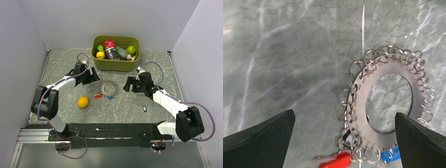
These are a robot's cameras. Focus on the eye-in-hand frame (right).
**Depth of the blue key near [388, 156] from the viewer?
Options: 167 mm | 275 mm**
275 mm

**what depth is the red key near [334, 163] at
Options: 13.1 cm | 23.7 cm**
23.7 cm

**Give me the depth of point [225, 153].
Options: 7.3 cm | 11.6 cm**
7.3 cm

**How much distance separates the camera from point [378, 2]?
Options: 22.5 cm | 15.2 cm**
22.5 cm

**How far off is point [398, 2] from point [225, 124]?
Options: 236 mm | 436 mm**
236 mm

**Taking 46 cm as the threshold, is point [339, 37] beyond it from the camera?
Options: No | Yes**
No

